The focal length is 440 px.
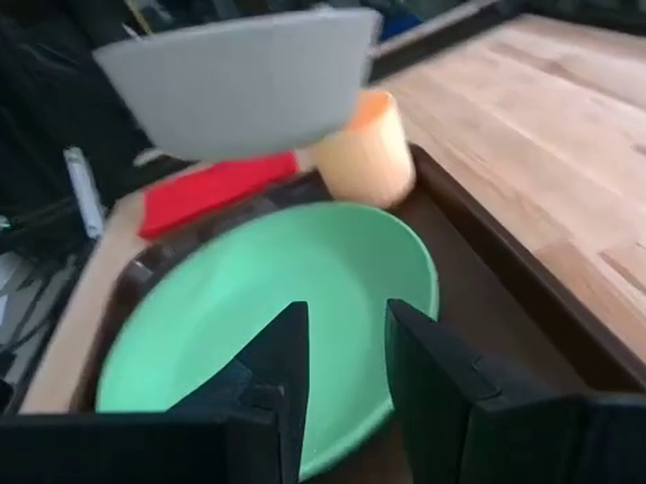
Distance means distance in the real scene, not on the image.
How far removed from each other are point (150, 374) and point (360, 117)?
292 millimetres

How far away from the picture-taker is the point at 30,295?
108.74 inches

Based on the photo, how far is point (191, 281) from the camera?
1.296 ft

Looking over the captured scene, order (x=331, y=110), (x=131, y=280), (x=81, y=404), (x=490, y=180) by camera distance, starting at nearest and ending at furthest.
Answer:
(x=331, y=110)
(x=81, y=404)
(x=490, y=180)
(x=131, y=280)

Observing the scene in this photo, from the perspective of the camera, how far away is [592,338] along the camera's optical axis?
0.227 m

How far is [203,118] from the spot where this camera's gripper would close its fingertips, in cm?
15.0

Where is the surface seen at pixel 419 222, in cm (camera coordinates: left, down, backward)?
(-8.3, -1.7, -38.2)

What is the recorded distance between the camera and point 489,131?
0.461m

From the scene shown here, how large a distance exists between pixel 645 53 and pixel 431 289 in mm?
406

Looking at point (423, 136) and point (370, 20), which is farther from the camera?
point (423, 136)

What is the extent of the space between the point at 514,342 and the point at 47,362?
438mm

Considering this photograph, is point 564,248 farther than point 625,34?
No

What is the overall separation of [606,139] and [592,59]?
0.175m

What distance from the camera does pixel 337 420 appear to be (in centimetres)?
25.9

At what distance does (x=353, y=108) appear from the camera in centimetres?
25.0

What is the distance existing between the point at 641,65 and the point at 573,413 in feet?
1.785

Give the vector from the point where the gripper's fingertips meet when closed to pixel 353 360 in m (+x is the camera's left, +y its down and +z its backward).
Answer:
(-0.014, 0.060, -0.180)

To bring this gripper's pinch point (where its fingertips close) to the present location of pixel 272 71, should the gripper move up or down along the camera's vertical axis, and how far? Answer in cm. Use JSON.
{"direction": "up", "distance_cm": 10.0}

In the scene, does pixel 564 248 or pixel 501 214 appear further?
pixel 501 214

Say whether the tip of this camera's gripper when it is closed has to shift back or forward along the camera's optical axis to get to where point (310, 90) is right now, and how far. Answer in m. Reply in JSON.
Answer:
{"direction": "forward", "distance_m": 0.109}

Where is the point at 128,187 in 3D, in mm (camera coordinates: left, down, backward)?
(339, -95, -739)

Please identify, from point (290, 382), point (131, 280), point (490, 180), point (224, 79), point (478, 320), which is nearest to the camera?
point (290, 382)

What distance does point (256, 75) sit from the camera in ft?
0.670

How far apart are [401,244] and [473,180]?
0.134 metres

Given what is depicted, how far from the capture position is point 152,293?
378 millimetres

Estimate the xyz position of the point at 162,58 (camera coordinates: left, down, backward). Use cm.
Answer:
(7.5, -8.6, -19.8)

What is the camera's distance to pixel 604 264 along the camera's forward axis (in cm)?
28.4
